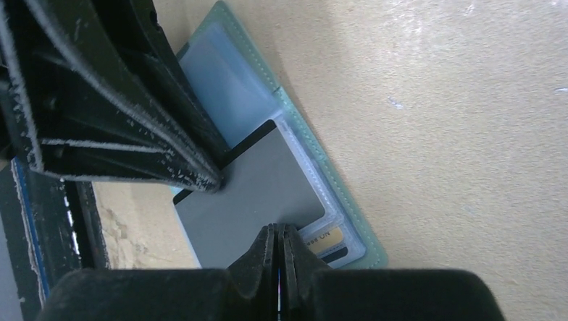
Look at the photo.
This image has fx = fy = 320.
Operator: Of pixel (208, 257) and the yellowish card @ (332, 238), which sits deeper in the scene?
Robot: pixel (208, 257)
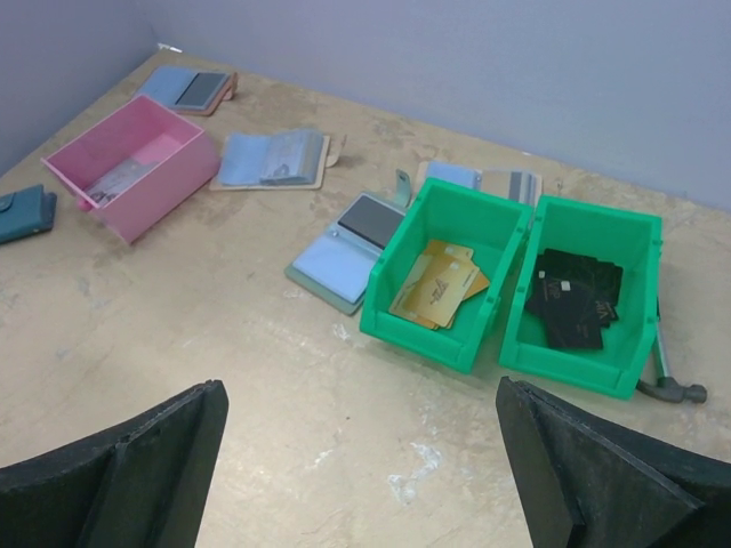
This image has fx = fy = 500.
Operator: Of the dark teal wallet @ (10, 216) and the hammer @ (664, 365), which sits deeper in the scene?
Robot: the dark teal wallet
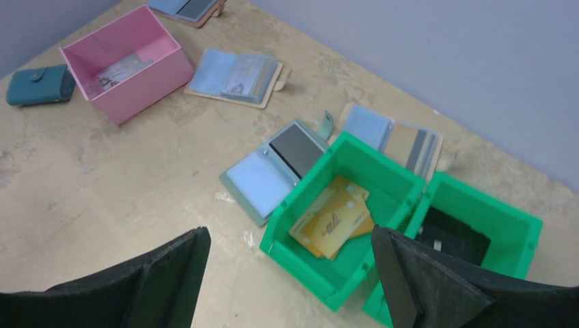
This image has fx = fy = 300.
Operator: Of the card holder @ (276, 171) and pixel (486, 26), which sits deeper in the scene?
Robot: the card holder @ (276, 171)
